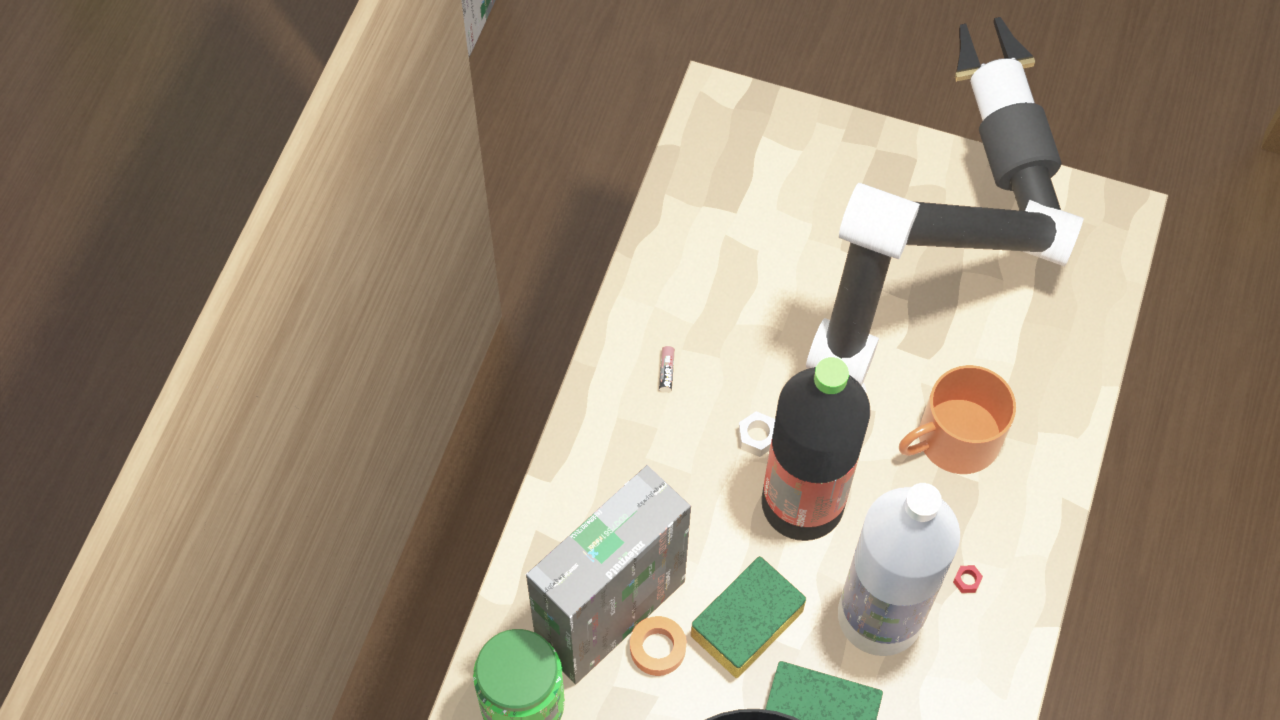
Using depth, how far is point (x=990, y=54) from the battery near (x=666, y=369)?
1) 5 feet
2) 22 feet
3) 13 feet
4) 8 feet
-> 1
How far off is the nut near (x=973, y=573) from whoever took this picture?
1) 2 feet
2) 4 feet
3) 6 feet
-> 3
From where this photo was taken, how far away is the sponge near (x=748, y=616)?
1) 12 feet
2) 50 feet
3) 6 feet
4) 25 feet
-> 3
